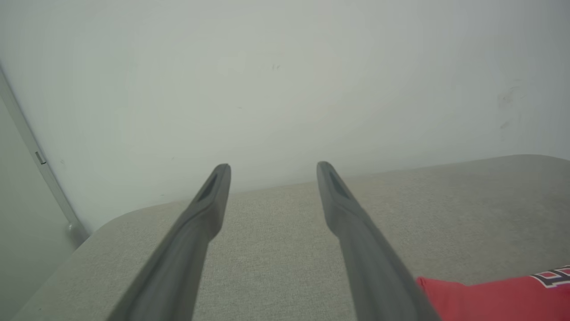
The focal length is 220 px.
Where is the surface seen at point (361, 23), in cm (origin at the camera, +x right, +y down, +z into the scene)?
(19.5, -33.2, 55.3)

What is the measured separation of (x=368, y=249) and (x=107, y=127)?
0.723m

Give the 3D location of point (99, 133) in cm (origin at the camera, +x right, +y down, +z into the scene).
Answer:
(-50.7, -5.5, 57.6)

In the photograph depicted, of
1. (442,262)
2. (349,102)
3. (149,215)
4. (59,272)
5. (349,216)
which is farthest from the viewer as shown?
(349,102)

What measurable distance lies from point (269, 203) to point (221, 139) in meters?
0.277

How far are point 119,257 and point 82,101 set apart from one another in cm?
44.8

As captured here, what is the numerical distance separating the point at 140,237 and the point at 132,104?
36.3cm

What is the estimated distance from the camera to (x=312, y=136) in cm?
64.2

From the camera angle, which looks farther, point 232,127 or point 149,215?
point 232,127

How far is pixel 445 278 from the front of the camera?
0.243 m

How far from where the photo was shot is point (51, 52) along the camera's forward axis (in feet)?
1.620

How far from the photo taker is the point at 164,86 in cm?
55.3

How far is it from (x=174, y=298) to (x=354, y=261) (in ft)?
0.168

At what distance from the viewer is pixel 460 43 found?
599mm

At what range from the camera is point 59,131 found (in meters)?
0.562

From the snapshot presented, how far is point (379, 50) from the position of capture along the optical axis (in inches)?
22.86

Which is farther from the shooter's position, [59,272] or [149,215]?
[149,215]

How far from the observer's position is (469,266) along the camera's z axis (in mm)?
253

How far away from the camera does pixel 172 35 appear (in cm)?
51.5

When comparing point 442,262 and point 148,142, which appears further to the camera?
point 148,142

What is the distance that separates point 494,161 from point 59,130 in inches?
44.64

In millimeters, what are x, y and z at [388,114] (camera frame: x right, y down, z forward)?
(305, -115, 648)

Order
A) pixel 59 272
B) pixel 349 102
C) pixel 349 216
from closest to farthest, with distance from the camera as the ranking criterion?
pixel 349 216, pixel 59 272, pixel 349 102
